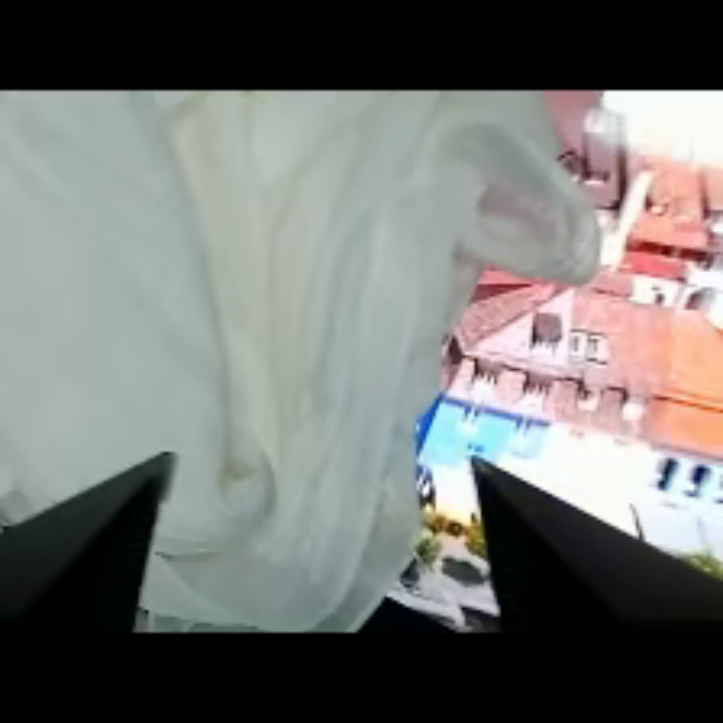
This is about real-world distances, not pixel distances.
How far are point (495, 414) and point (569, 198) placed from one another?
89 mm

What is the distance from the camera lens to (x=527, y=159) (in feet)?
0.950

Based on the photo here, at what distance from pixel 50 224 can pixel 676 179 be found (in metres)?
0.262

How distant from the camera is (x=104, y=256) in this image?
333mm

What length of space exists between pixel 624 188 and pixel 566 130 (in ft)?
0.107

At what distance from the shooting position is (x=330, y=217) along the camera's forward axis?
0.311 m

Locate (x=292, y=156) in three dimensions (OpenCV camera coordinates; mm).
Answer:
(-9, -104, 316)

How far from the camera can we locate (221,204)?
32.2 cm

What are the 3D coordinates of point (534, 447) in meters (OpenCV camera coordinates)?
(0.088, 0.018, 0.295)

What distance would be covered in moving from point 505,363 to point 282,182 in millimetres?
121

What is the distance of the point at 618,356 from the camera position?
0.939ft

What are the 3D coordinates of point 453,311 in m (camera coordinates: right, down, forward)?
(0.058, -0.037, 0.305)

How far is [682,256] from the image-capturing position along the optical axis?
279 mm

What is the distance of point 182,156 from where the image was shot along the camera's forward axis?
1.066ft

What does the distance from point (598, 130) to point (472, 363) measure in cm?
10.2

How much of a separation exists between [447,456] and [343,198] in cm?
11.6

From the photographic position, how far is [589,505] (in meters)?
0.287

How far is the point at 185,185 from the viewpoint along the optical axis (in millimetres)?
325
